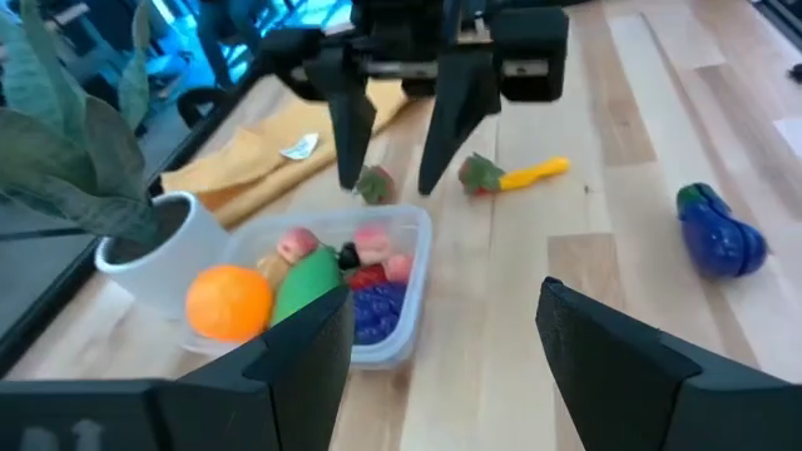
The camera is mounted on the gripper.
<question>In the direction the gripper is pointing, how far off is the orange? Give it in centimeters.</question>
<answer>Something like 13.7 cm.</answer>
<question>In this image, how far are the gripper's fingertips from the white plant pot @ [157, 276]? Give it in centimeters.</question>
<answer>My estimate: 30.3 cm.</answer>
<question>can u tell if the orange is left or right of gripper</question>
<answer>I'm going with left.</answer>
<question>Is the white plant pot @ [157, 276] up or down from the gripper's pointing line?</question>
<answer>It's down in the gripper's frame.</answer>
